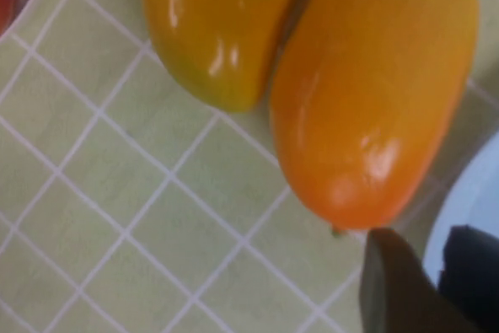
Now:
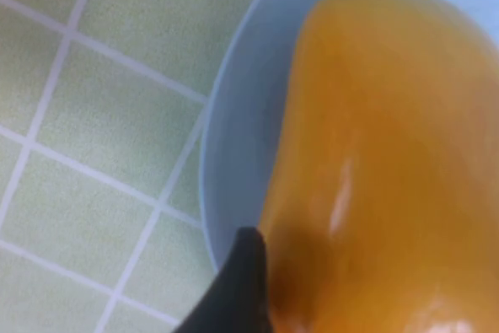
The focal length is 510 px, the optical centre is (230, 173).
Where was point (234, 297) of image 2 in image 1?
on the gripper
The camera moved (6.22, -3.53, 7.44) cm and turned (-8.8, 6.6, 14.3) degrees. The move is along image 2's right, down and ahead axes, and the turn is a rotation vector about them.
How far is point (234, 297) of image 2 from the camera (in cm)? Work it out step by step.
Same point in image 1: it moves with the camera, so can't triangulate
Estimated depth ≈ 8.3 cm
